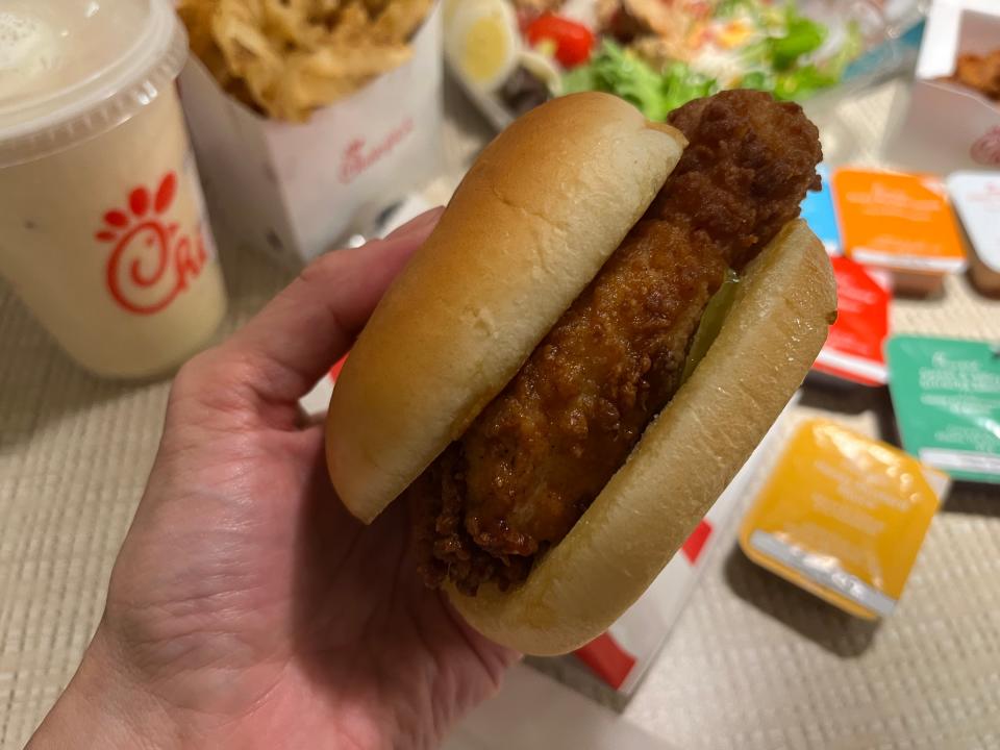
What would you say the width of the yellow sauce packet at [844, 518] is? approx. 53 millimetres
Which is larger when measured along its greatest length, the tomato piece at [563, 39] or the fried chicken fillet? the fried chicken fillet
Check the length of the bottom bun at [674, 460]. approx. 104 millimetres
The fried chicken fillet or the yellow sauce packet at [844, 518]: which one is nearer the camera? the fried chicken fillet
